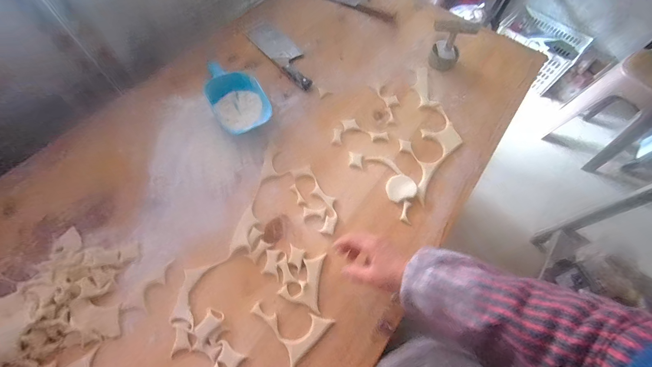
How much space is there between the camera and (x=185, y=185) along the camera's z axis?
0.587 metres

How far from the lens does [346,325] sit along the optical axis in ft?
1.585

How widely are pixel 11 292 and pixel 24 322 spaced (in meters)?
0.076

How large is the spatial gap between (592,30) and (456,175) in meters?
1.908

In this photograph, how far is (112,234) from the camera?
532 millimetres

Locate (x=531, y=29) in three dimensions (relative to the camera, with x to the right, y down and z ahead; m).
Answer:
(1.339, -0.997, 1.862)

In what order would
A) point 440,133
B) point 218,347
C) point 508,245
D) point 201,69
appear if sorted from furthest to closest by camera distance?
point 508,245 > point 201,69 > point 440,133 > point 218,347

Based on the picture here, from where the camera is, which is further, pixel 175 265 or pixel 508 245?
pixel 508 245

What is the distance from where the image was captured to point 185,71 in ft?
2.432

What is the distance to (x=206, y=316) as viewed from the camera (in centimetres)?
47.2

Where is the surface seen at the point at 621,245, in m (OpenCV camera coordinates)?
(1.077, 0.225, 1.043)

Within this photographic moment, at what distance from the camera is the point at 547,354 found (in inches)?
11.58

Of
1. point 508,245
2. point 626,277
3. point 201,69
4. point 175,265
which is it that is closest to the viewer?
point 175,265

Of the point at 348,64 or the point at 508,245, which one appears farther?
the point at 508,245

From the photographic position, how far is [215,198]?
22.57 inches

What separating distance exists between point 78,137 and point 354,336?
2.400 feet

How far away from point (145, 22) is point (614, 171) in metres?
2.246

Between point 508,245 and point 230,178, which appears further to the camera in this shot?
point 508,245

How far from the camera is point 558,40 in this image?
5.859 feet

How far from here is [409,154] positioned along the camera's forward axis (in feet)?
2.098

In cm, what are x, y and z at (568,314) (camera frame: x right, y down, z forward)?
(25.0, 13.5, 29.6)

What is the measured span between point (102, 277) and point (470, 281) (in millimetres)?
581

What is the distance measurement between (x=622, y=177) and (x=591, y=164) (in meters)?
0.148
